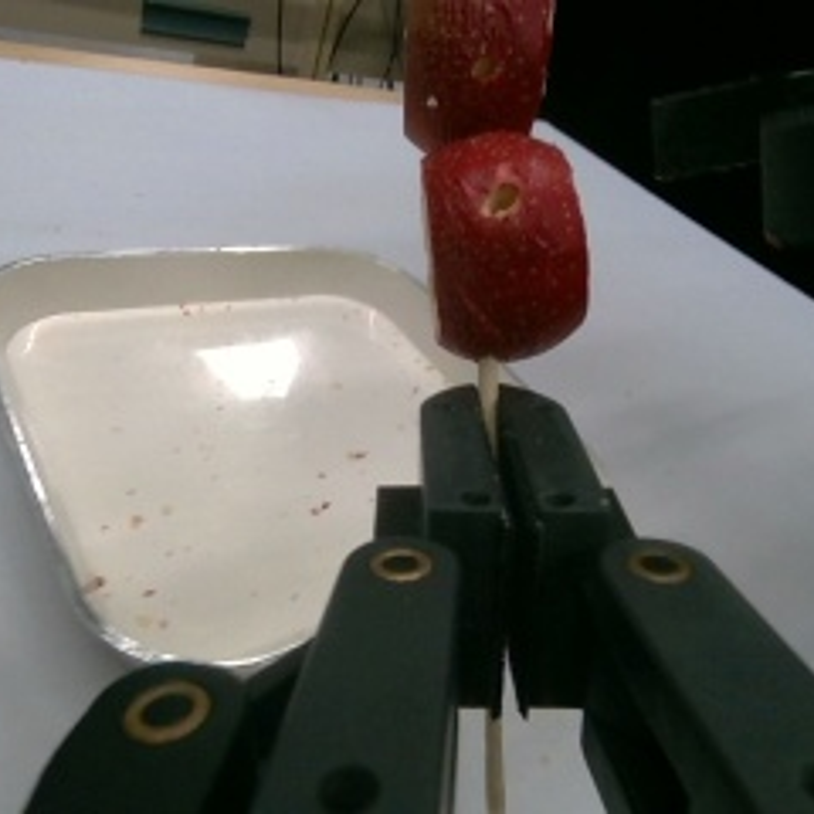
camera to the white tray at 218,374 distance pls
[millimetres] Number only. 227
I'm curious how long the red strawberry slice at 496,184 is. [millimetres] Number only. 29
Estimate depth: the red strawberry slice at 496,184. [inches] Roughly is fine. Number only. 4
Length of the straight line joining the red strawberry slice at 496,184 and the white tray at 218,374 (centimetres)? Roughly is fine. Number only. 16
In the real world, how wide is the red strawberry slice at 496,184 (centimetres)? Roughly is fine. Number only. 2
